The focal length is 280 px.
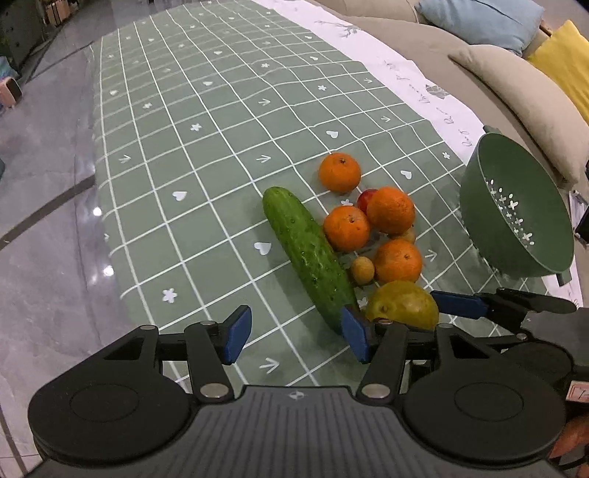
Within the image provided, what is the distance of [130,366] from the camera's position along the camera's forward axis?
6.3 cm

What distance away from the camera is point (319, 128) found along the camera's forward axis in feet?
1.013

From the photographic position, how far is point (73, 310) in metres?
0.553

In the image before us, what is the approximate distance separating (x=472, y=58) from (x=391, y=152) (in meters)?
0.478

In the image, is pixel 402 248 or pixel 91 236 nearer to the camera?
pixel 402 248

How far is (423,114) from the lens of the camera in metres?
0.362

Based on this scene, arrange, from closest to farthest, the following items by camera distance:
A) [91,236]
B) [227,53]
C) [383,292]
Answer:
[383,292] < [227,53] < [91,236]

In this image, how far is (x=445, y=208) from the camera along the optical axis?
29.2 centimetres

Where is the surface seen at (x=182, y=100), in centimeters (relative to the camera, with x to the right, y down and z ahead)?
(-15.0, -19.1, 30.2)

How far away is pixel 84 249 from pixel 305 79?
2.372 feet

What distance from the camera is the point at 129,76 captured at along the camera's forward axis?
317mm

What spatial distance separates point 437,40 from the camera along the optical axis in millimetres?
534

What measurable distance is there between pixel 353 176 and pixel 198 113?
205mm

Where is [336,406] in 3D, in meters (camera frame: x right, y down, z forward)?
(0.009, 0.037, 0.056)

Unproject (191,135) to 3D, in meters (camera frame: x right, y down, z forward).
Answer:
(-0.119, -0.127, 0.281)

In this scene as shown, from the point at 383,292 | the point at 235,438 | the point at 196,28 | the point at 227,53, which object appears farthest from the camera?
the point at 196,28

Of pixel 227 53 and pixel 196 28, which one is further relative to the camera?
pixel 196 28

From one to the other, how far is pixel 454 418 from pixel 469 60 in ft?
2.438

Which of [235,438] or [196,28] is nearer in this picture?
[235,438]

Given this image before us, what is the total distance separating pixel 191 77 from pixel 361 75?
26.8 cm

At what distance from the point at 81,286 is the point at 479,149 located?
0.894 m

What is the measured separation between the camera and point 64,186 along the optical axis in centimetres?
66.8

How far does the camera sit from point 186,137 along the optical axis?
0.278m
